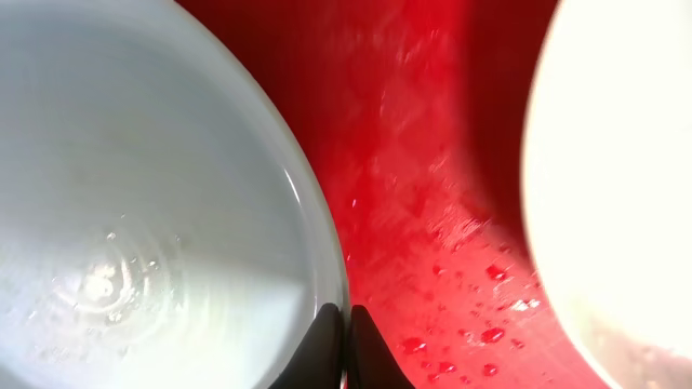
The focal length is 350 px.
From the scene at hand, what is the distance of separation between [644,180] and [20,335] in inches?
7.96

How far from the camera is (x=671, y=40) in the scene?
3.16 inches

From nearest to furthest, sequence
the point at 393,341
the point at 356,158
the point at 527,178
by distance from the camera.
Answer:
1. the point at 527,178
2. the point at 356,158
3. the point at 393,341

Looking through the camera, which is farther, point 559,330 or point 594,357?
point 559,330

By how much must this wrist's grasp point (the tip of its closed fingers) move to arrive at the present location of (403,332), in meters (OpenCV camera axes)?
(0.021, 0.014, 0.027)

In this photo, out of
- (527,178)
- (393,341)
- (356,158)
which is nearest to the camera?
(527,178)

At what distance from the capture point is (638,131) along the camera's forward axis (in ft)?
0.29

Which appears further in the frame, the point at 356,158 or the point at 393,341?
the point at 393,341

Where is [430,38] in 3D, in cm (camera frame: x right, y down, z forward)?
(2.3, -4.0, 9.1)

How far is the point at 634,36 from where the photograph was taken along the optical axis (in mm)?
81

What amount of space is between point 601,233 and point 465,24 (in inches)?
2.70

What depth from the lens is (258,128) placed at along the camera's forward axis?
10.0cm

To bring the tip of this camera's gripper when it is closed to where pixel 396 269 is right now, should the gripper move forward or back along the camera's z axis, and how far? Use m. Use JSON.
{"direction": "forward", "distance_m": 0.019}

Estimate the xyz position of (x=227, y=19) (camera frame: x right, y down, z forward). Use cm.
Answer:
(-3.1, -4.7, 9.4)

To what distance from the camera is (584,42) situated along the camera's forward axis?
0.08 meters

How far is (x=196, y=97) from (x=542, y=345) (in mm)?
136

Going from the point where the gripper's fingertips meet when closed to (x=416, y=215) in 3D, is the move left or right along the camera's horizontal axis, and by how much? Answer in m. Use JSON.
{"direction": "right", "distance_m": 0.023}

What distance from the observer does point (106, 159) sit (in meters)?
0.10

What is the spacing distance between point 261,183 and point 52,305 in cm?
8.7

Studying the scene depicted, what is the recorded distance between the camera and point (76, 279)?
0.12 metres

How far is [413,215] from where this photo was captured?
0.11m

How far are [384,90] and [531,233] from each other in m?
0.05

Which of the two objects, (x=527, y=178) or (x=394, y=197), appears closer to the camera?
(x=527, y=178)

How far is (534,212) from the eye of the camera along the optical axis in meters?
0.09

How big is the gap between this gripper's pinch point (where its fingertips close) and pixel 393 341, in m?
0.04

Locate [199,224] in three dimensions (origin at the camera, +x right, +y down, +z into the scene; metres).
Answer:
(-0.044, 0.010, 0.109)
